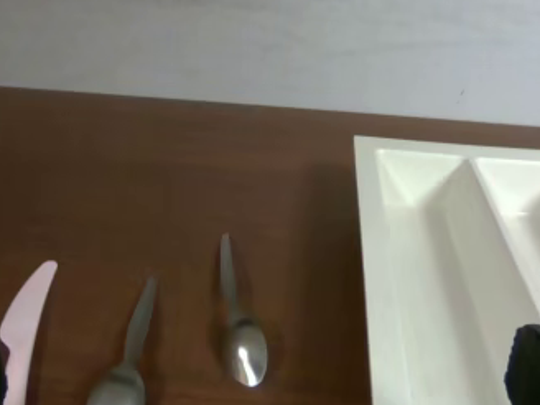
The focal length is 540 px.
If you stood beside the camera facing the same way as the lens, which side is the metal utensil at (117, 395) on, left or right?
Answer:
left
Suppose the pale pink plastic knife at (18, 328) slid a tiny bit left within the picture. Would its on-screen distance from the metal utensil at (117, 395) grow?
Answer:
yes
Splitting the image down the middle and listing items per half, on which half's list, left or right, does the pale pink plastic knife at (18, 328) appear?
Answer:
left
